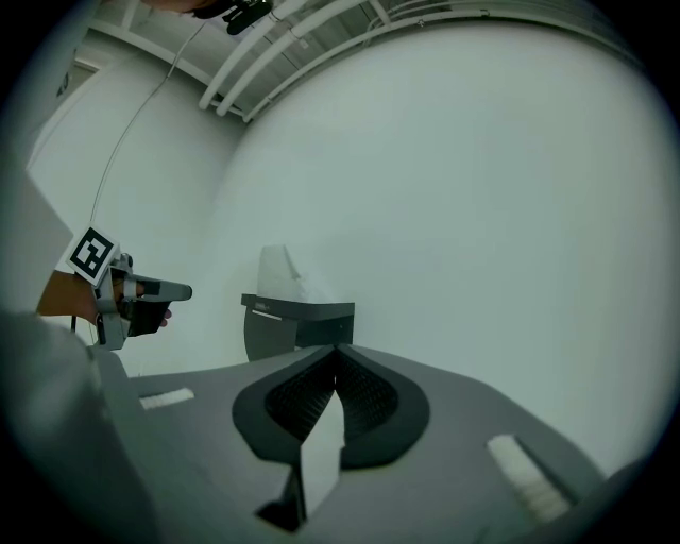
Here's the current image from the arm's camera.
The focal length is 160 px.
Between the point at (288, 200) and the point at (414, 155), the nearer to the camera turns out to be the point at (414, 155).
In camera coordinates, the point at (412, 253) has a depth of 24.7 cm.
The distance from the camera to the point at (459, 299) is 19.8 cm.
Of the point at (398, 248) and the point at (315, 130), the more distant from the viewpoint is the point at (315, 130).
